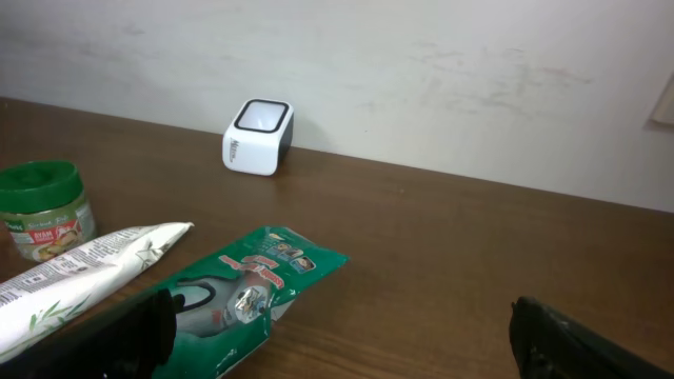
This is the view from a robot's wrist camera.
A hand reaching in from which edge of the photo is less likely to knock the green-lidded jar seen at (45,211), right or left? right
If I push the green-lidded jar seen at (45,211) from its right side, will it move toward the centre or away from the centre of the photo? away from the centre
